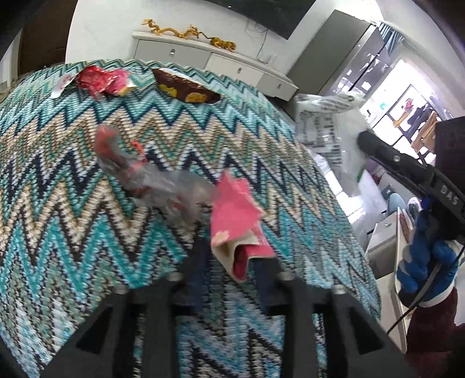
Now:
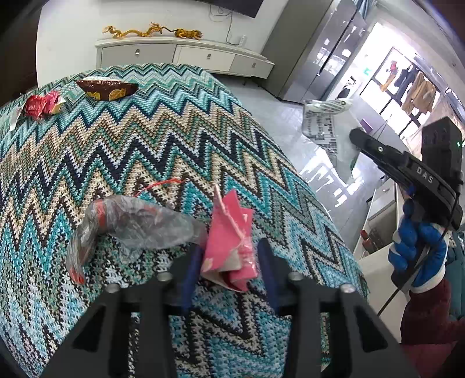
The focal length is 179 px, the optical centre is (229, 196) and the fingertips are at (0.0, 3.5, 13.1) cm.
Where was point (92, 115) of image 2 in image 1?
[171, 112]
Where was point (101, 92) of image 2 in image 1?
[178, 90]
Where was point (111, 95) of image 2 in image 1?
[190, 96]
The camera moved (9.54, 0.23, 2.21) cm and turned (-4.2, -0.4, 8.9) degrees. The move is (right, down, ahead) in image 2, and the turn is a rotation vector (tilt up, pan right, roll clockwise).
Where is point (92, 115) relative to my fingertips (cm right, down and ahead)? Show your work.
In image 1: (171, 112)
Lens distortion: too large to triangulate
Depth by eye ≈ 16.7 cm
Right of the camera ≈ -18.3 cm
Down from the camera ≈ -10.8 cm
From the fingertips = (right, down, depth) - fingertips = (-18.3, -10.8, 16.7) - (0.0, 3.5, 13.1) = (-18.3, -14.3, 3.6) cm
Between the fingers? no
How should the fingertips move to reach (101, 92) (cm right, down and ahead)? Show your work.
In image 1: (178, 90)
Lens distortion: too large to triangulate
Depth by eye ≈ 17.6 cm
Right of the camera ≈ -18.7 cm
Down from the camera ≈ -15.0 cm
From the fingertips = (right, down, depth) - fingertips = (-18.7, -15.0, 17.6) - (0.0, 3.5, 13.1) = (-18.7, -18.5, 4.5) cm
Between the fingers? no
